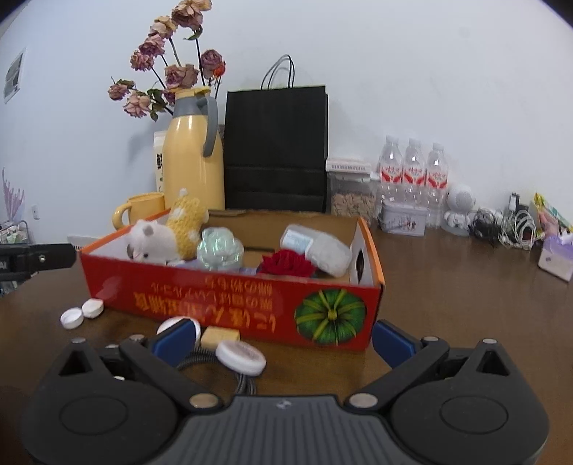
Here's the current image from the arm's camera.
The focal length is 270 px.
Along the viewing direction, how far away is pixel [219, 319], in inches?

It's 9.2 inches away.

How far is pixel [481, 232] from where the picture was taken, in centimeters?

It's roughly 58.3 centimeters from the lens.

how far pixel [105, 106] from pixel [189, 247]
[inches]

Roughly 34.7 inches.

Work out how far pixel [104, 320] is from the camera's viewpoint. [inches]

I'd say 9.5 inches.

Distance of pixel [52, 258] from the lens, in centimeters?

Pixel [52, 258] sits about 14.4 centimeters away.

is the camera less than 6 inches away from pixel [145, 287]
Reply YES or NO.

NO.

